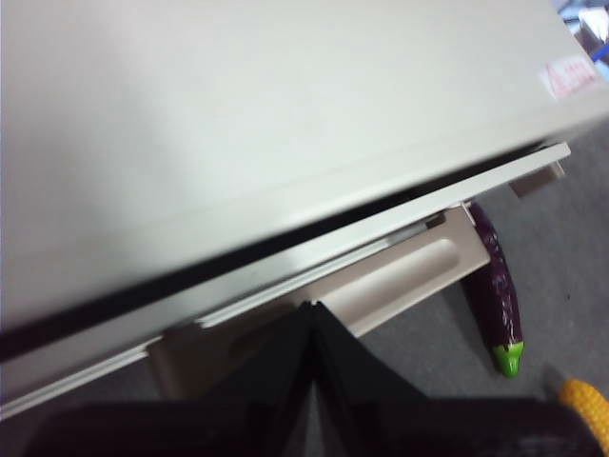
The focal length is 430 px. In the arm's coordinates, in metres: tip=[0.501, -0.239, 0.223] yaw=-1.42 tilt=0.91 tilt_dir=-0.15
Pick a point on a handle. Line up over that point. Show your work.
Handle: pixel (381, 286)
Going straight down, the gripper lands at: (315, 332)
Offset right in the image: about 0.027 m
Offset up in the image: about 0.021 m
Image right, in the arm's axes = (cos(yaw), sin(yaw)) = (cos(-1.42), sin(-1.42)) = (0.150, -0.989)
Image up, in the arm's axes = (-sin(yaw), cos(yaw)) = (0.989, 0.150)
Move = offset right * image right + offset up * image up = 0.027 * (0.150, -0.989) + 0.021 * (0.989, 0.150) = (0.025, -0.024) m
New position = tip + move = (0.501, -0.239) + (0.025, -0.024) = (0.526, -0.263) m
Length of the move = sqrt(0.025^2 + (-0.024)^2) = 0.035 m
Lined up before moving (within 0.02 m)? 0.035 >= 0.02, so no
